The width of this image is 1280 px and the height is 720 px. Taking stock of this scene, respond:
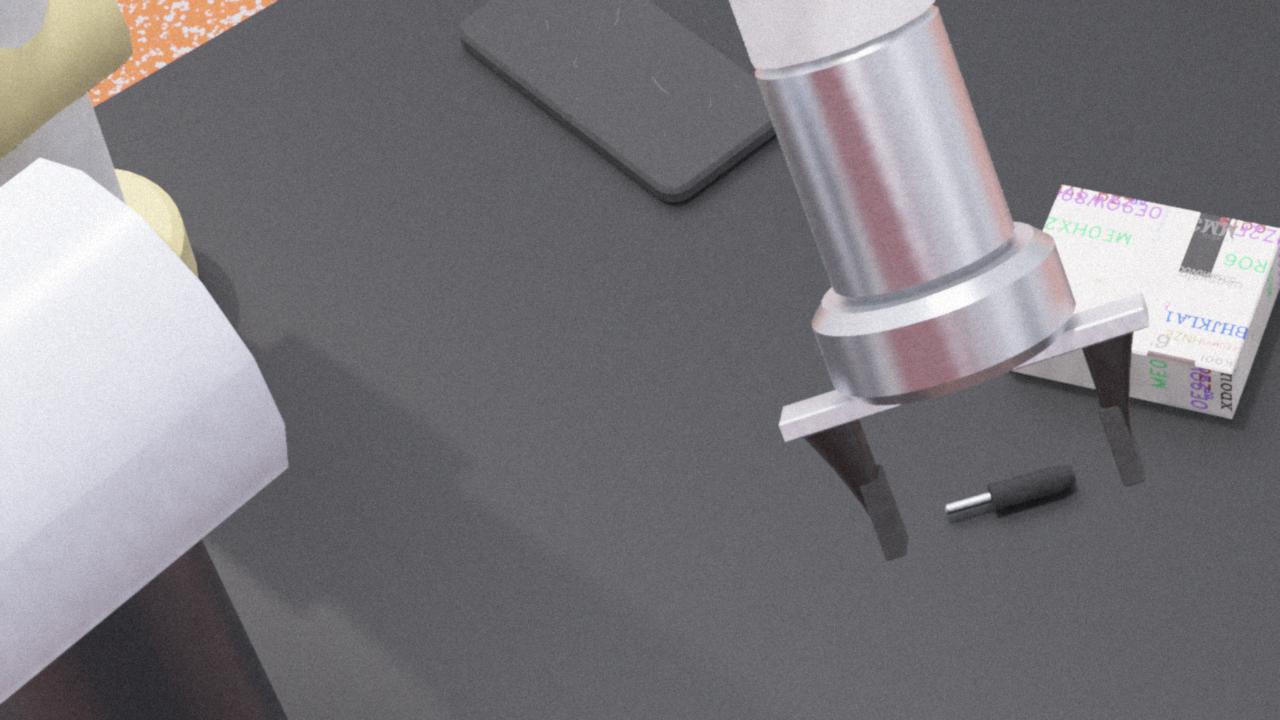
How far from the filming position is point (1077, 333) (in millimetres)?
1048

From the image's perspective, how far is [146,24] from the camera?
9.581ft

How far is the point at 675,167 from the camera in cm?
156.4

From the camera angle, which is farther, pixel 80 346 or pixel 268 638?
pixel 268 638

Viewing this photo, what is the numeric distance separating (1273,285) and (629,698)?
0.300m

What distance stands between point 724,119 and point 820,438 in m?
0.528

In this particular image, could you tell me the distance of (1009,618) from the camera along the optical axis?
1412 mm

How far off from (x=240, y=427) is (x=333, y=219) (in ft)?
2.103

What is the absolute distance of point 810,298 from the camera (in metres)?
1.522

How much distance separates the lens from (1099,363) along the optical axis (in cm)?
105.0

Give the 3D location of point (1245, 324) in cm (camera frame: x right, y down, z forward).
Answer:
(22.9, -1.3, 144.8)

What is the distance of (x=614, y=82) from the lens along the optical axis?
62.94 inches

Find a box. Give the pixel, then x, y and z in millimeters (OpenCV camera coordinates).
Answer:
[1183,287], at (208, -28, 1464)

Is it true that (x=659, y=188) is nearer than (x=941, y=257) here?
No

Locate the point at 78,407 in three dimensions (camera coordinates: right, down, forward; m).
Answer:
(-0.135, 0.011, 0.918)

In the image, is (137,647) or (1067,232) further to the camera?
(1067,232)

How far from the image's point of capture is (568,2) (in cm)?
163.2

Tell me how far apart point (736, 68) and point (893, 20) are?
582 millimetres
